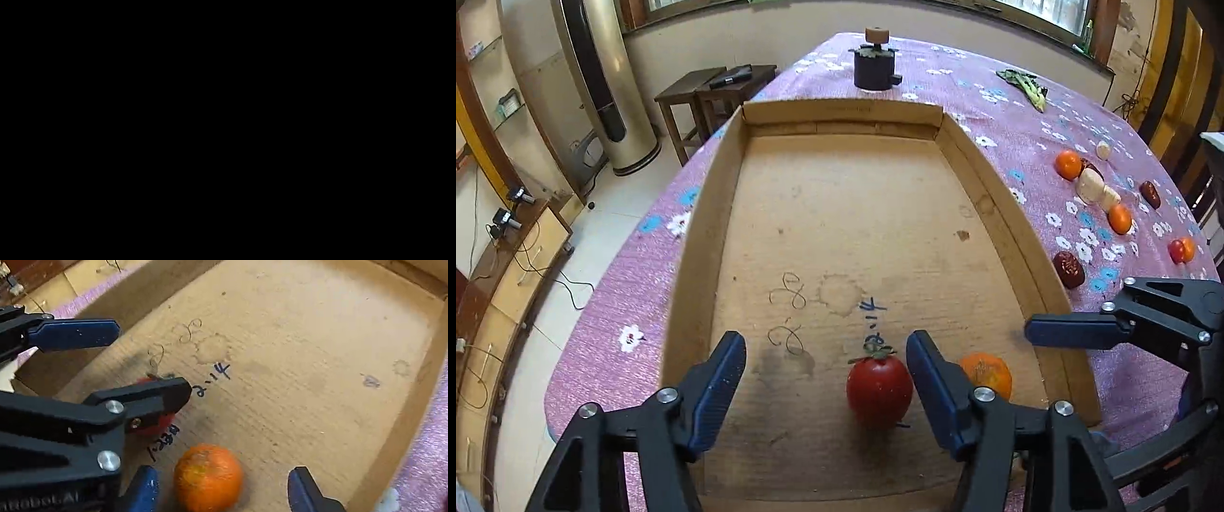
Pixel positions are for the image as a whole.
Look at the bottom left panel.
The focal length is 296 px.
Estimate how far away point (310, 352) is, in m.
0.189
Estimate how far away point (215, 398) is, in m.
0.176
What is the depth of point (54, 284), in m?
1.382
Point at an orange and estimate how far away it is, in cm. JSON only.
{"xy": [209, 486], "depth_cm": 12.1}
